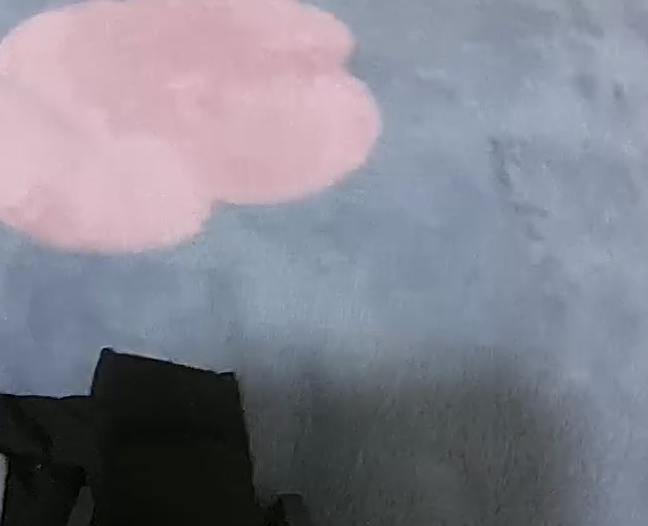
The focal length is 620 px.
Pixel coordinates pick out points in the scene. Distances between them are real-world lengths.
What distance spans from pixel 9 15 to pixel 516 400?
269 millimetres

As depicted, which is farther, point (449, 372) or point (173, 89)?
point (173, 89)

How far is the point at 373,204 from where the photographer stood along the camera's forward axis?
18.3 cm

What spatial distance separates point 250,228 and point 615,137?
14.8cm

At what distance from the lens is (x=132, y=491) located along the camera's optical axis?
0.098 meters

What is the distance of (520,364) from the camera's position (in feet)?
0.499

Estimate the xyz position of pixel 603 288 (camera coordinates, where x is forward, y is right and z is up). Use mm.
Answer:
(175, 85, -5)

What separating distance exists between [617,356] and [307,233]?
0.309 ft

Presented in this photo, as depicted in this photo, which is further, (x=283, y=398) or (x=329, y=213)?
(x=329, y=213)

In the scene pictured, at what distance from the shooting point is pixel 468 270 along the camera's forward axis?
170 mm

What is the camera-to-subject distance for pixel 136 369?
0.390ft

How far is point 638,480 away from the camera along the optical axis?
5.34 inches

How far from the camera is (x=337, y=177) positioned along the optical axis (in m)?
0.187

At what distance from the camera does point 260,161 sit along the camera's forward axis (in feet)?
0.619

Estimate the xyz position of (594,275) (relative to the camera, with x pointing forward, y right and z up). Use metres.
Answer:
(0.177, 0.083, -0.001)

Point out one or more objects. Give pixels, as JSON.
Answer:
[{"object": "blanket carried pink flower shapes", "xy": [148, 117]}]

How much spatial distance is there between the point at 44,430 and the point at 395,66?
0.181m
